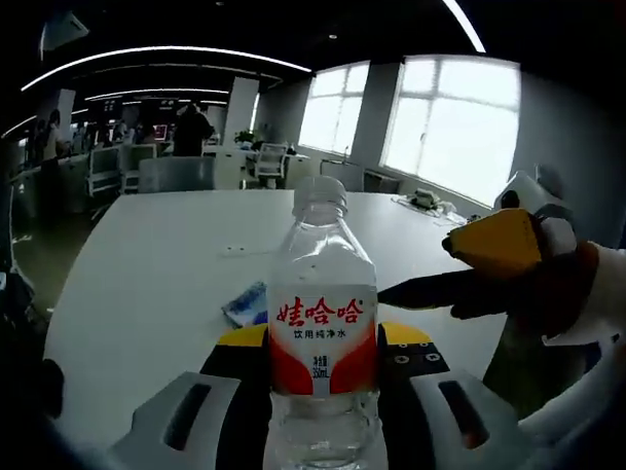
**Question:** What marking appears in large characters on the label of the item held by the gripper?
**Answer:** Red Chinese characters

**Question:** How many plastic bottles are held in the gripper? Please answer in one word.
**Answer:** One

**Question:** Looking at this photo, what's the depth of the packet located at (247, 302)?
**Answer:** 0.36 m

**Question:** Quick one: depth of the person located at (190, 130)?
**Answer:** 2.12 m

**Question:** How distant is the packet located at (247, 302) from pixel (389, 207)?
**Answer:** 1.14 m

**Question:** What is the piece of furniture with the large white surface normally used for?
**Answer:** Working at or placing items on

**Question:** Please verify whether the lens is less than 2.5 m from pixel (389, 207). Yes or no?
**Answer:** Yes

